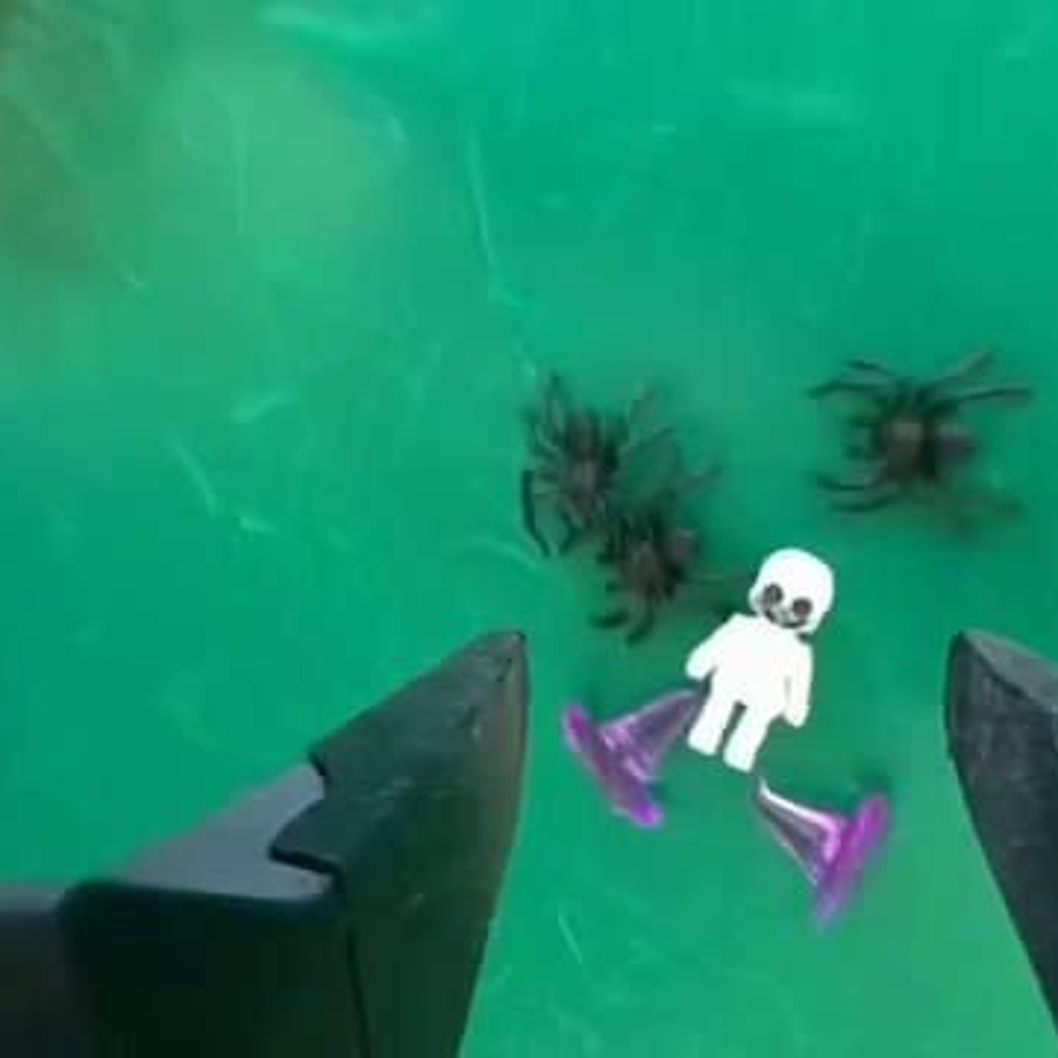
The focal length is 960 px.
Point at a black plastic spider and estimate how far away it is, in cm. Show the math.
Position in the image: (580, 445)
Opposite edges: (521, 417), (614, 484)
Apparent span = √((614 − 521)² + (484 − 417)²) = 115 px
True span ≈ 2.1 cm
Depth = focal length × true span ÷ apparent span = 960 × 2.1 ÷ 115 = 17.5 cm
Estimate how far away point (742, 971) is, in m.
0.164
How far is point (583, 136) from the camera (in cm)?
16.3
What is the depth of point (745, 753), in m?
0.159
